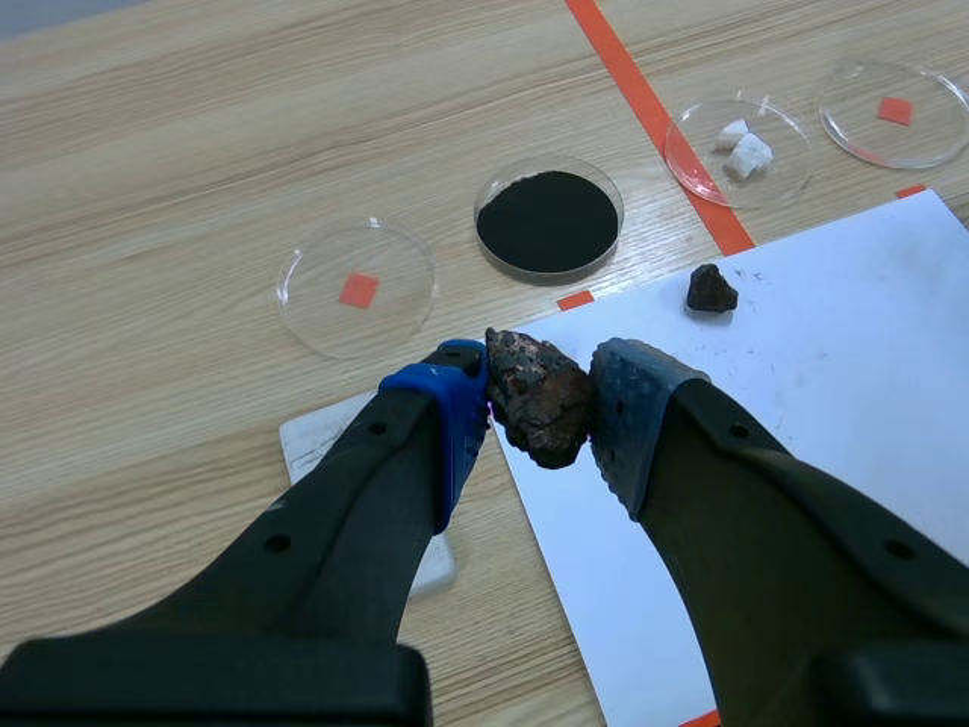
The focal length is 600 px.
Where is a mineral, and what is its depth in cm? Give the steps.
Location: (538, 397)
Edge pixels: (488, 398), (594, 398)
Size in pixels = 594 - 488 = 106 px
Physical size ≈ 2.4 cm
Distance from the camera = focal length · physical size / size in pixels = 600 · 2.4 / 106 = 13.6 cm
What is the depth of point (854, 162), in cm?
36.6
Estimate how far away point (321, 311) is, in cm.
34.3
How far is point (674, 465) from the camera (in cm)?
11.1
